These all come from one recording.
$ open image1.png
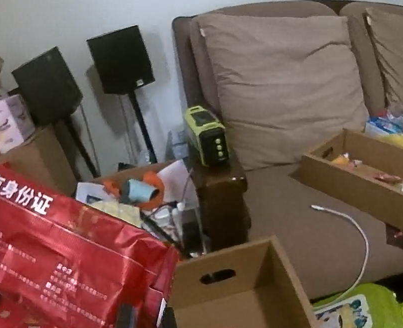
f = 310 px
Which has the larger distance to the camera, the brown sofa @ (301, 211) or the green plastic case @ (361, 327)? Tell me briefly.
That's the brown sofa.

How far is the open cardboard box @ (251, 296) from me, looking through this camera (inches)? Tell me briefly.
Around 21.4 in.

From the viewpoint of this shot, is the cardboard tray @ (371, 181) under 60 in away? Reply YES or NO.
YES

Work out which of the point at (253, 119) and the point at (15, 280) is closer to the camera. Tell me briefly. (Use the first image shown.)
The point at (15, 280), by the look of it.

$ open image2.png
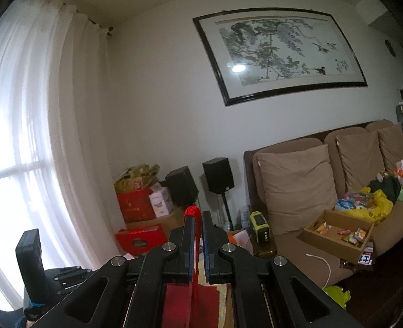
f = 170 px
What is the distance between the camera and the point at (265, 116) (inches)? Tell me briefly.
The camera is 47.3 in from the point at (265, 116).

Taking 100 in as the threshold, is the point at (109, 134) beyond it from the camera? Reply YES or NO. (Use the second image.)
NO

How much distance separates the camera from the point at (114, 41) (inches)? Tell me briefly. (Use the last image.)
Roughly 46.7 in from the viewpoint.

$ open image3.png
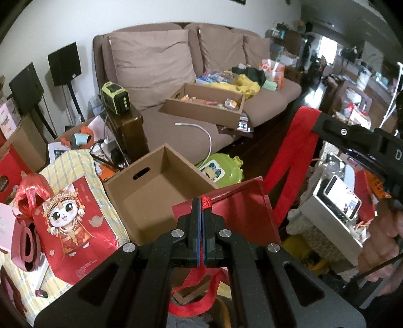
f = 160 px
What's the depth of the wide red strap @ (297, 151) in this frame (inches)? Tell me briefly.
Approximately 4.5 in.

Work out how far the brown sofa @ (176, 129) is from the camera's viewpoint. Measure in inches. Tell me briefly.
The brown sofa @ (176, 129) sits about 26.9 in away.

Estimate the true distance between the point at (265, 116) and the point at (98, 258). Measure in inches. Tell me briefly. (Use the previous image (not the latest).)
Straight line: 58.4 in.

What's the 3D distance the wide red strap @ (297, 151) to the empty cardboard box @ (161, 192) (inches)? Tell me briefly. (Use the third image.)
About 18.0 in, straight-line.

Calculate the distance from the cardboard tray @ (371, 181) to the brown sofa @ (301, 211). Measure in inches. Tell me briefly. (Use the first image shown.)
roughly 7.5 in

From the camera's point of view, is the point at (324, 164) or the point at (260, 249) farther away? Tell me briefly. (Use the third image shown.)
My answer is the point at (324, 164).

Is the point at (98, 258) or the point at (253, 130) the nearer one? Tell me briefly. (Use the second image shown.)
The nearer one is the point at (98, 258).

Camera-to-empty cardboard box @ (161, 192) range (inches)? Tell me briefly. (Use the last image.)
The camera is 19.8 in from the empty cardboard box @ (161, 192).

